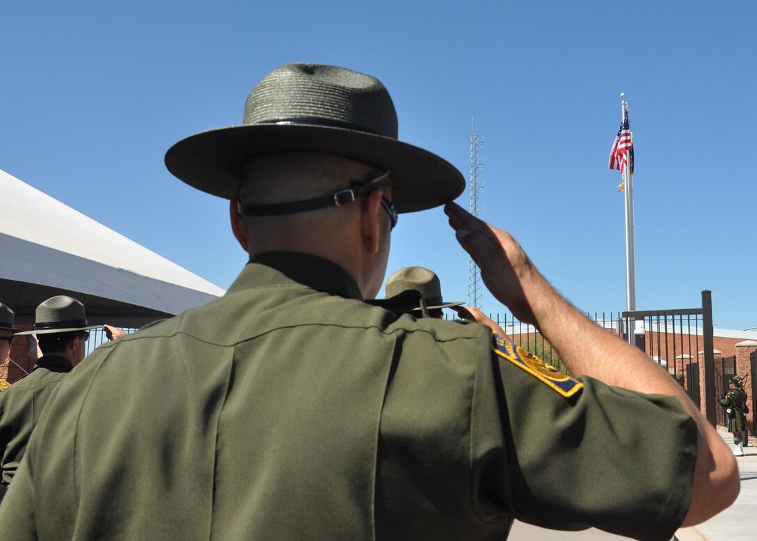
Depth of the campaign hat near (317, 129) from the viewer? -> It's about 1.26 m away.
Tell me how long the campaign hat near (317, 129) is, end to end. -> Probably 0.34 m.
